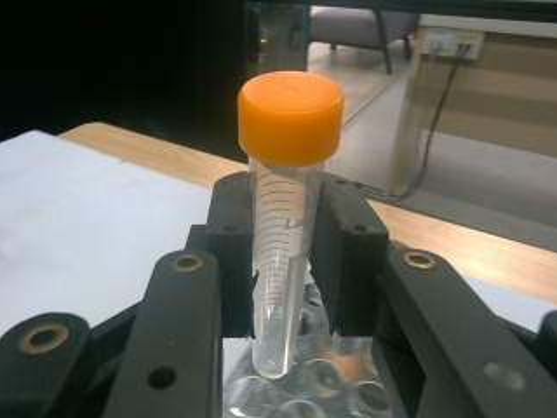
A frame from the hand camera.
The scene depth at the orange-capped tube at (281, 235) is 3 inches.
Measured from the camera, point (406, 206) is 64 inches away.
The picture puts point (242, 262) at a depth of 3 inches.
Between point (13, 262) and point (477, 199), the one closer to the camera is point (13, 262).
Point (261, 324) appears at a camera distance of 4 inches.
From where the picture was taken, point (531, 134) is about 50 inches away.
